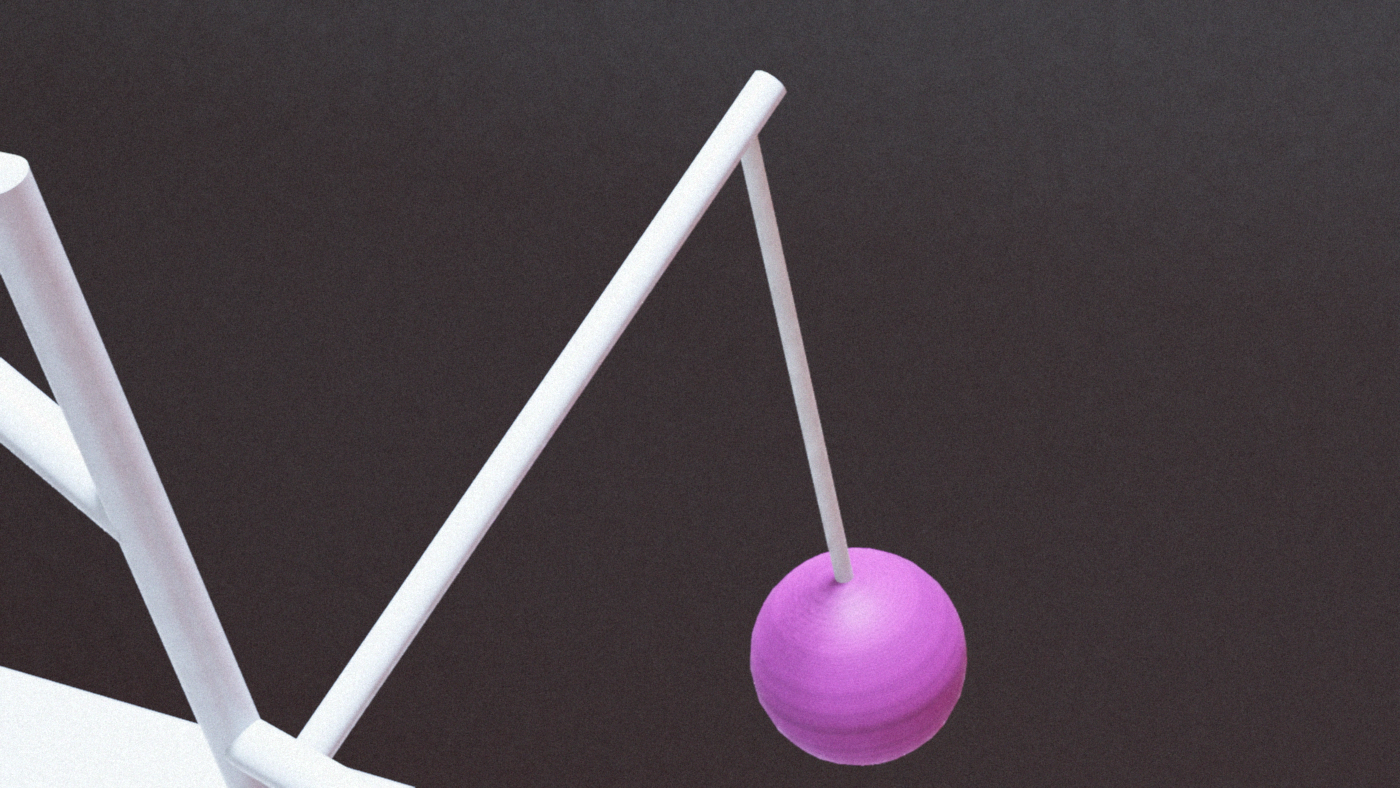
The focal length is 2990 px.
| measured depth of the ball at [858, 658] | 57.0 cm |
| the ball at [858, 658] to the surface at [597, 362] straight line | 10.5 cm |
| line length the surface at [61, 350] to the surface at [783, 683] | 20.9 cm |
